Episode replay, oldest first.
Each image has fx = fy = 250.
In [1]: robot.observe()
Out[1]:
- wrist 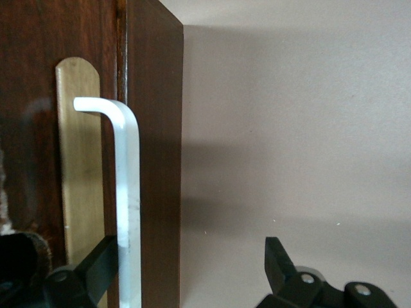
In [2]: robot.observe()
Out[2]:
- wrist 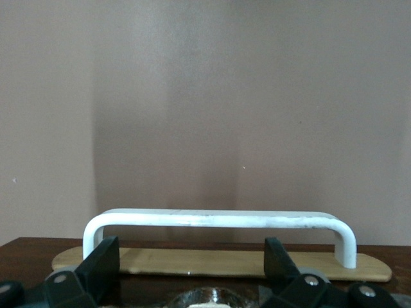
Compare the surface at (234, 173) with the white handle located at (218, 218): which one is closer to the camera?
white handle located at (218, 218)
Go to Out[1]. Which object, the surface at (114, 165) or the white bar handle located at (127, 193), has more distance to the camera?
surface at (114, 165)
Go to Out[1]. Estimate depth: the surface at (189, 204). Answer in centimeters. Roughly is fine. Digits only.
30
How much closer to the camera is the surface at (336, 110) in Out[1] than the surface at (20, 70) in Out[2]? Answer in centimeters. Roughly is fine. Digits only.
5
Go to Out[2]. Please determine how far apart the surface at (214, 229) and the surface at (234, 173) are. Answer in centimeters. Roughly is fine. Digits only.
8
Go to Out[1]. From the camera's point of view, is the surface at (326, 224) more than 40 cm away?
no
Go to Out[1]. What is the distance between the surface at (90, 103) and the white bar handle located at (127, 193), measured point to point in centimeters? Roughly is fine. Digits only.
5
